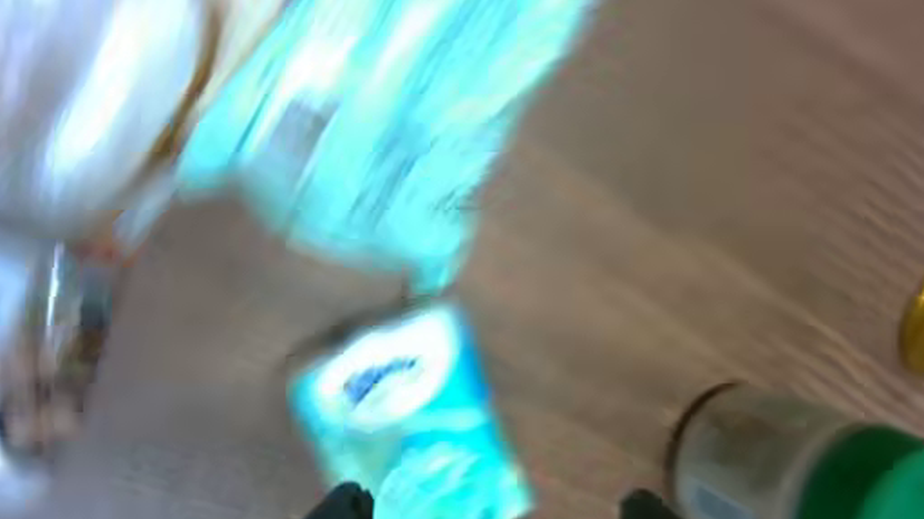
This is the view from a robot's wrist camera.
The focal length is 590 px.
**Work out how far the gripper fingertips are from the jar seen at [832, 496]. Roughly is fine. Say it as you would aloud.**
Thirteen centimetres

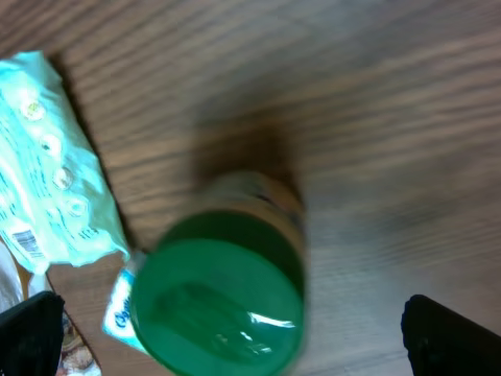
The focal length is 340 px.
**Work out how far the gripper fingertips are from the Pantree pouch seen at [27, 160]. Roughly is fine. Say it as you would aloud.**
Fifteen centimetres

